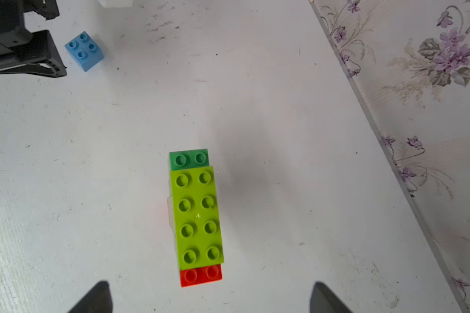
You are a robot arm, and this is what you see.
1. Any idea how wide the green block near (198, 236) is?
3.2 cm
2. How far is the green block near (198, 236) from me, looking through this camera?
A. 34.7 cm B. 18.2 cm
B.
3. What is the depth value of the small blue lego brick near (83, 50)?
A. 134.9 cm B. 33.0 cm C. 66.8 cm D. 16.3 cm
B.
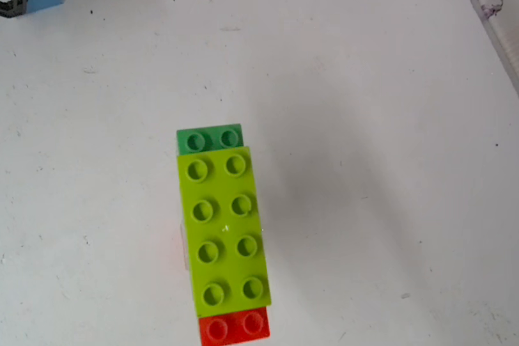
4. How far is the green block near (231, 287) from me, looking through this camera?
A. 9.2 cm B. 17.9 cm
B.
